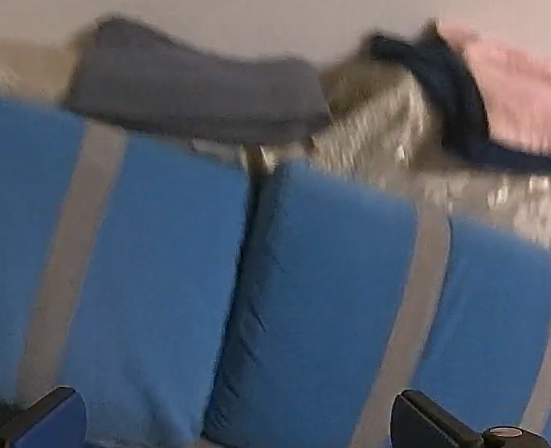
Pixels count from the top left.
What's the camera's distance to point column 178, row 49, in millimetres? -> That's 734 millimeters.
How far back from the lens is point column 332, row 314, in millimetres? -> Its depth is about 601 millimeters.
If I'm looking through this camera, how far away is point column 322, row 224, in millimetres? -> It's 601 millimeters away.
